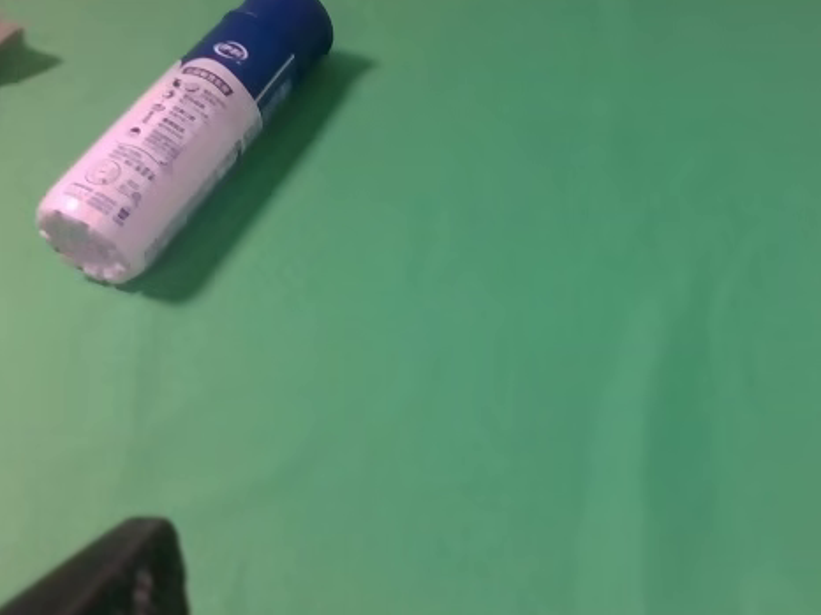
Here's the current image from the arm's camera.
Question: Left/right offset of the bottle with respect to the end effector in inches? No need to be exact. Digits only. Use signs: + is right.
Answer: -7

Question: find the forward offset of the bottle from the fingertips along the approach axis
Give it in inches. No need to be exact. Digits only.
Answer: 13

